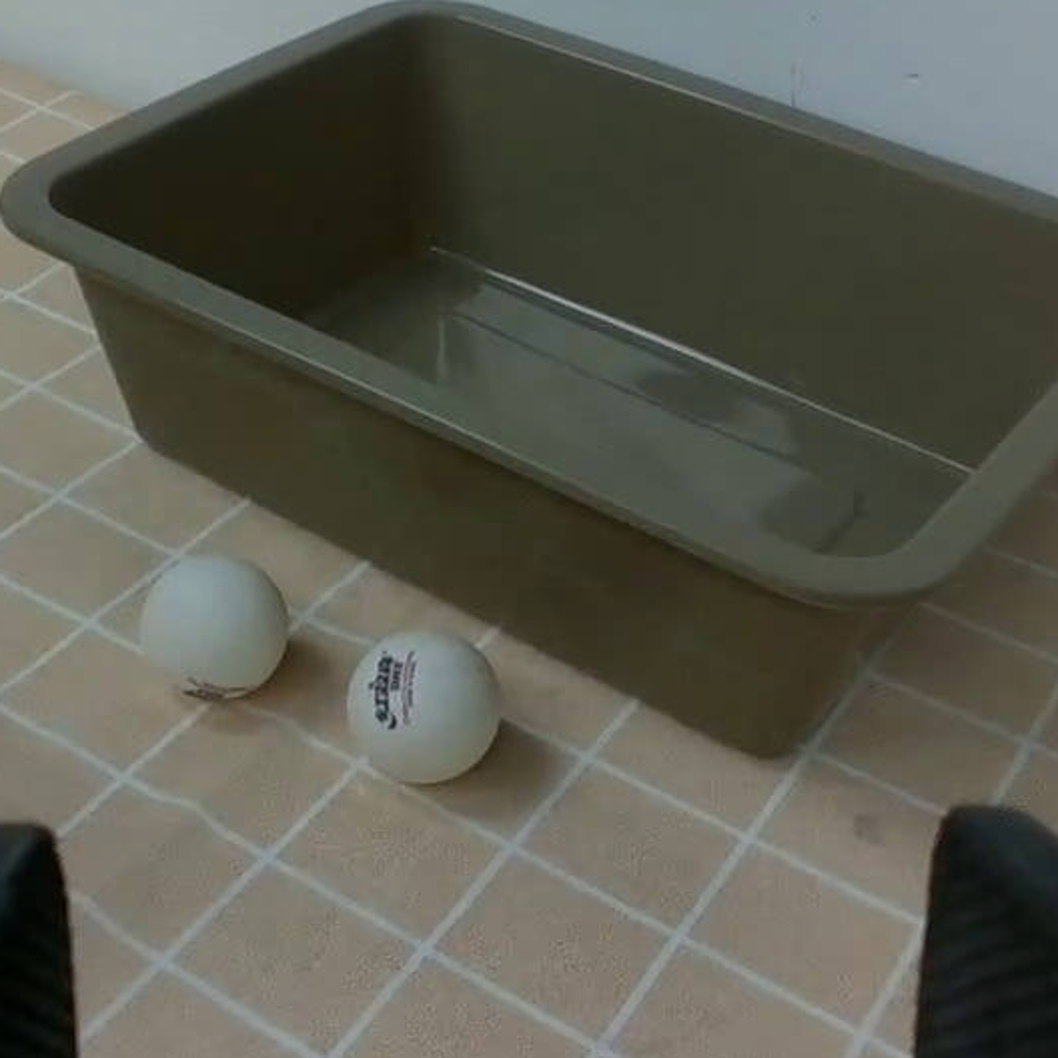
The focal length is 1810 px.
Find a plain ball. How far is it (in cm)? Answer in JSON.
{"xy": [213, 620], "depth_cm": 48.0}
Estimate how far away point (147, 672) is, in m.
0.51
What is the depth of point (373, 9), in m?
0.67
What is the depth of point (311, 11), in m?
0.73
